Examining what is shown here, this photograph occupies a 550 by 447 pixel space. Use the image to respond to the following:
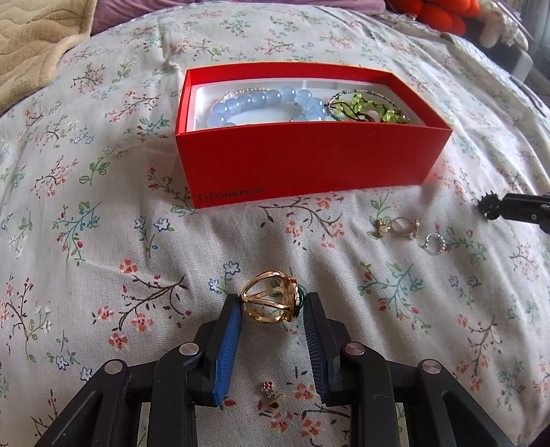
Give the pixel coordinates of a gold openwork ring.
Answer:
[271,297]

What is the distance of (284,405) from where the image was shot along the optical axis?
0.320ft

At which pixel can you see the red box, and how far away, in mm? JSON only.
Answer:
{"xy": [309, 161], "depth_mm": 138}

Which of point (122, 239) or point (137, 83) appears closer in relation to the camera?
point (122, 239)

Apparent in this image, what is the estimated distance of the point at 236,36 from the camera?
0.905 ft

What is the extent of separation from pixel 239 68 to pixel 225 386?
19.7 centimetres

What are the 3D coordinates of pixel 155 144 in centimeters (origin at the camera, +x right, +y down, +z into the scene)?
(-9.5, -6.8, 17.5)

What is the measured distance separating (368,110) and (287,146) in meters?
0.086

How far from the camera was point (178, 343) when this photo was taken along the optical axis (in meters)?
0.109

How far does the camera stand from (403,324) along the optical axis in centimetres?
12.1

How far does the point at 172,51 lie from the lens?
0.259 metres

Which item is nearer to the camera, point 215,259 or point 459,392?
point 459,392

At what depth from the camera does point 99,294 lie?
0.378ft

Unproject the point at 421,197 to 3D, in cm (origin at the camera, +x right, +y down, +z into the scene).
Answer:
(11.6, -2.6, 17.1)

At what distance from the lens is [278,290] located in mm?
119

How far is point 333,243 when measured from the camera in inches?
5.77

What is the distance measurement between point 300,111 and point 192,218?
0.103 metres

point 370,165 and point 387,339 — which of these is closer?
point 387,339

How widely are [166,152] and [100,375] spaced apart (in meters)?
0.160
